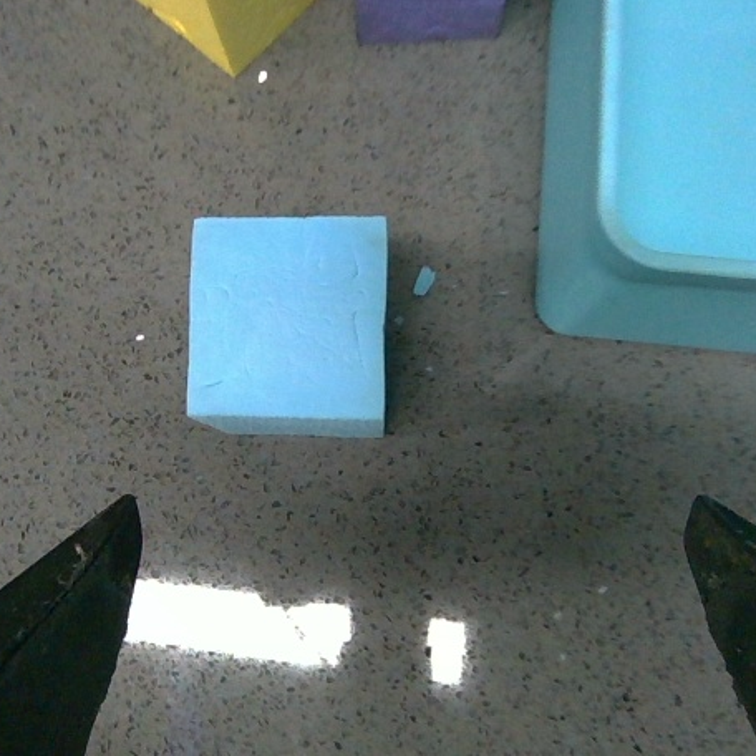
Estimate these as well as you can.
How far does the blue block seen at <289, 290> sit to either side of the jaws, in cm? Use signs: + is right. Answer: -2.5
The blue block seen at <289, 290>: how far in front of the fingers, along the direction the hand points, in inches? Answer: 3.9
